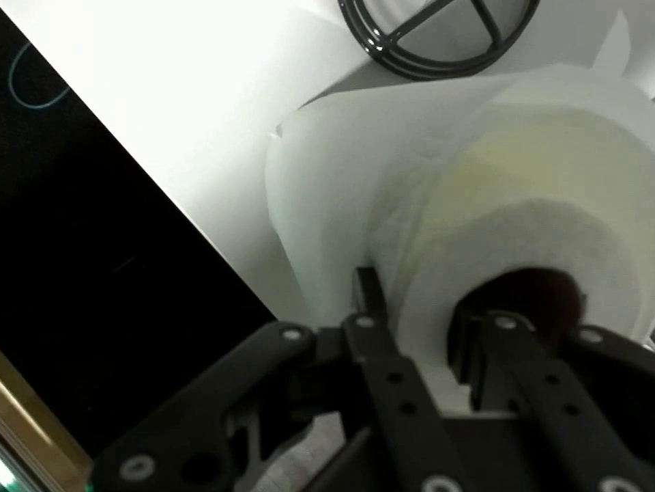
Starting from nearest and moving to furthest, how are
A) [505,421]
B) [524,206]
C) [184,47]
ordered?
1. [505,421]
2. [524,206]
3. [184,47]

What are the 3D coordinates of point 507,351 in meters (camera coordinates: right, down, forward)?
(0.040, 0.024, 0.114)

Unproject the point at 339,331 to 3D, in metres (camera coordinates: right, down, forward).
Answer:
(0.003, 0.022, 0.131)

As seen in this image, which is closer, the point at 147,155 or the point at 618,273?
the point at 618,273

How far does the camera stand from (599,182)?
137 millimetres

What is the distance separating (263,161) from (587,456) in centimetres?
35.1

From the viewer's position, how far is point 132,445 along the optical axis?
8.4 centimetres

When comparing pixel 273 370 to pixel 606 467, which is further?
pixel 273 370

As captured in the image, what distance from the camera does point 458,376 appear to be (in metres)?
0.143

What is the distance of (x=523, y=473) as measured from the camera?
8.2 cm

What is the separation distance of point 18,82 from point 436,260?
1.147 metres

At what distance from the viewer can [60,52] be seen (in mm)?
367

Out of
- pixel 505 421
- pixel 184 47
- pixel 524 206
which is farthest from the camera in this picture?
pixel 184 47

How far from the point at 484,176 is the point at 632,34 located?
0.393 meters

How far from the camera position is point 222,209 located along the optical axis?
402 millimetres

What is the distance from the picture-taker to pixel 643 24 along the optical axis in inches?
16.73

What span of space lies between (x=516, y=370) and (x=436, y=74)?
0.343m

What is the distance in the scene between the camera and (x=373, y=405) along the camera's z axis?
0.294ft

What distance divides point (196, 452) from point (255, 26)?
36.5 centimetres

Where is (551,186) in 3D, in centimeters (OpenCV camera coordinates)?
(5.9, -1.6, 13.4)

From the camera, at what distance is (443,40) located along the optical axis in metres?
0.405

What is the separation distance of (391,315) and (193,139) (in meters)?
0.294
